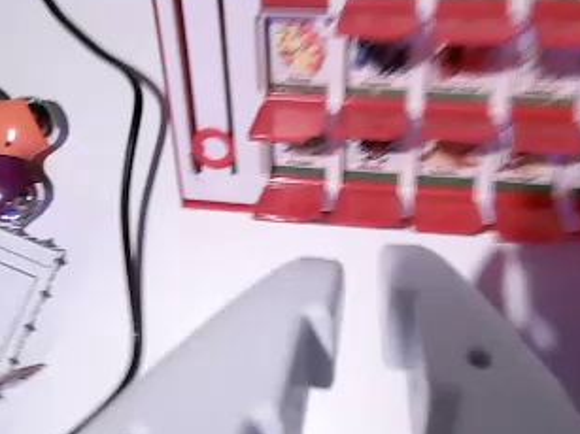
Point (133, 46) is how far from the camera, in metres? 0.325 metres
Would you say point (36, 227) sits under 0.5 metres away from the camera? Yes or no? yes
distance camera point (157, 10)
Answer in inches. 9.6 inches
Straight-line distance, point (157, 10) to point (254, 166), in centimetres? 7.5 centimetres
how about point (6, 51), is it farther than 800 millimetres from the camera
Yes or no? no
